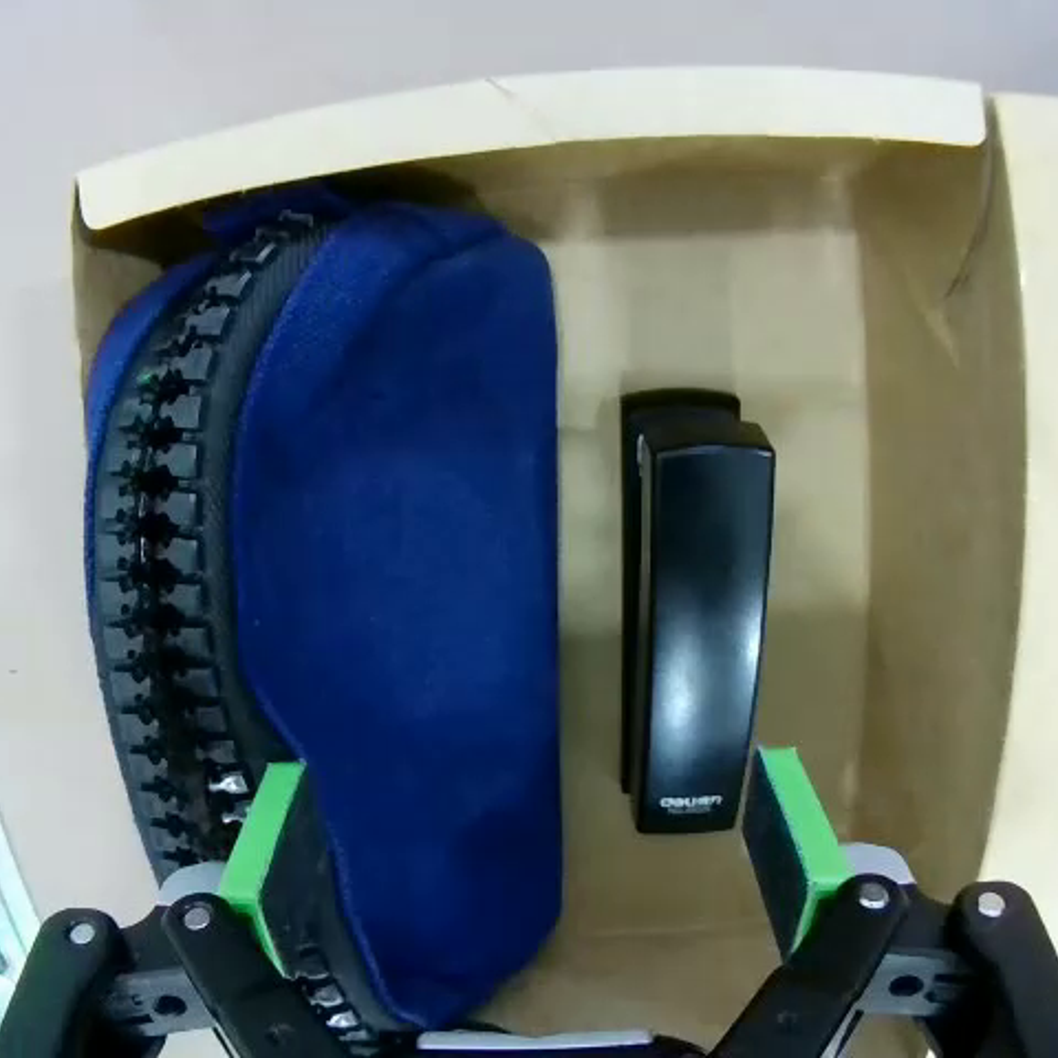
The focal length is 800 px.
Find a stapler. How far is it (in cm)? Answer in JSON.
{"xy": [702, 629], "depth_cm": 18.4}
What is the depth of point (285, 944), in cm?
10.4
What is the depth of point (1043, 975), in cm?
7.3
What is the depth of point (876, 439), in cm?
21.0
